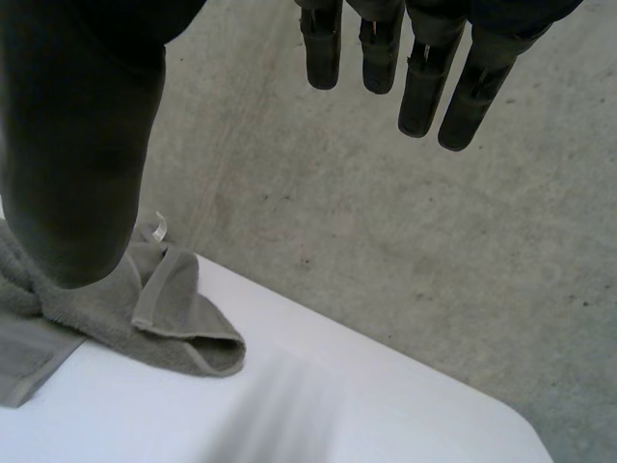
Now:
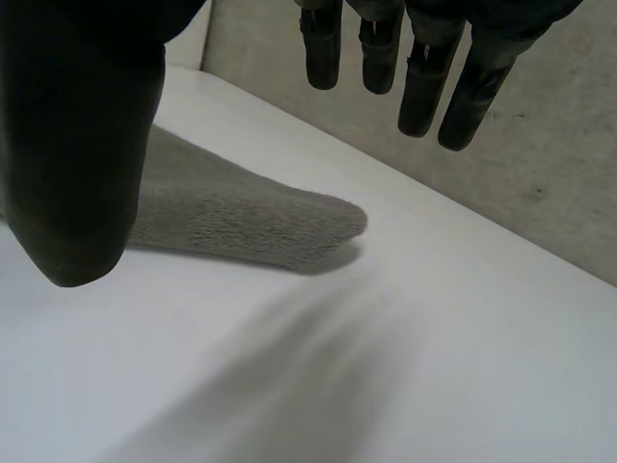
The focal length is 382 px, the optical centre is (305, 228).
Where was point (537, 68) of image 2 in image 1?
[292, 159]
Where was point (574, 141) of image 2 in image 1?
[326, 219]
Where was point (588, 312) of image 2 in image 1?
[340, 371]
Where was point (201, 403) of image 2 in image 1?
out of view
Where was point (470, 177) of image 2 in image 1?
[252, 252]
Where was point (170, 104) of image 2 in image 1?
out of view
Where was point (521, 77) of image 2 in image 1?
[281, 166]
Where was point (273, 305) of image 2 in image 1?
out of view
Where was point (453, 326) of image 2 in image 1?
[191, 425]
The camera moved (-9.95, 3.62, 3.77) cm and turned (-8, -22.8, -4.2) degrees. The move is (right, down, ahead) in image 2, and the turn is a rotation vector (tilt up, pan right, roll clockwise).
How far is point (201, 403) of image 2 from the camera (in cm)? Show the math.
Same point in image 1: out of view, so can't triangulate
Estimated depth ~ 20.4 cm
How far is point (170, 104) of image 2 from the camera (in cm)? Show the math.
Same point in image 1: out of view, so can't triangulate
Estimated depth ~ 64.0 cm
